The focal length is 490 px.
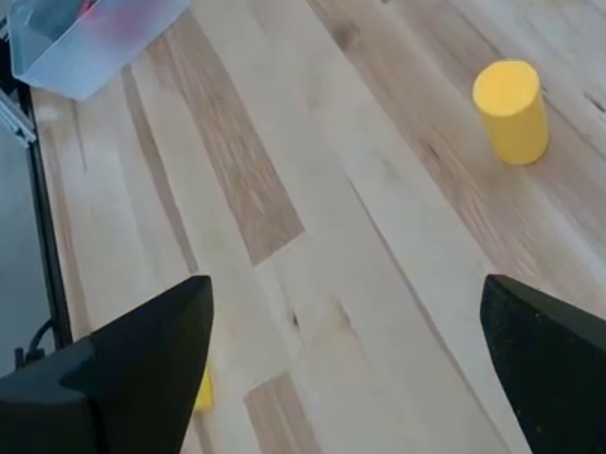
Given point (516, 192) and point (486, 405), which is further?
point (516, 192)

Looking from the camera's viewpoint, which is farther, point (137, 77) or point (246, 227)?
point (137, 77)

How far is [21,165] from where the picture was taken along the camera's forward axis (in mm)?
548

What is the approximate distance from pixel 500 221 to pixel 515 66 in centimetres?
8.5

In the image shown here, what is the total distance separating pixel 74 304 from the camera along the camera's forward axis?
43.2 cm

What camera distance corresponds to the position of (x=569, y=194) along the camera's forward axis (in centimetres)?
25.7

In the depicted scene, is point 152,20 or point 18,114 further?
point 18,114

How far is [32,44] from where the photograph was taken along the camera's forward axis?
50.9 cm

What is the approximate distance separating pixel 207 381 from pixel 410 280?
156 mm

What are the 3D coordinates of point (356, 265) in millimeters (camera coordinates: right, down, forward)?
(33, 24, 307)

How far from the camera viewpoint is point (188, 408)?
0.093 m

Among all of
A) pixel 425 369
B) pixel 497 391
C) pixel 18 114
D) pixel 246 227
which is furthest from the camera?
pixel 18 114

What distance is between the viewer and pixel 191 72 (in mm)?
439

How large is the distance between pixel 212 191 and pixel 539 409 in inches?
12.86

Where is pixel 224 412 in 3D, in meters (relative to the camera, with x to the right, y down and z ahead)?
(-0.052, 0.123, 0.327)

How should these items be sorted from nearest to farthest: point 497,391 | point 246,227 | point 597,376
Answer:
point 597,376
point 497,391
point 246,227

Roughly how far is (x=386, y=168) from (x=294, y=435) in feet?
0.574

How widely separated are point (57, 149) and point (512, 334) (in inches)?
20.76

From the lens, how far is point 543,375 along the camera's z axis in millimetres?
84

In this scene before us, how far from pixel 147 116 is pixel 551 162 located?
13.59 inches

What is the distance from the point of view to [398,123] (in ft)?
1.049

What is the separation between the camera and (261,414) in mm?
312

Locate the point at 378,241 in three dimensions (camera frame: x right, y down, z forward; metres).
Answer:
(0.047, 0.009, 0.304)
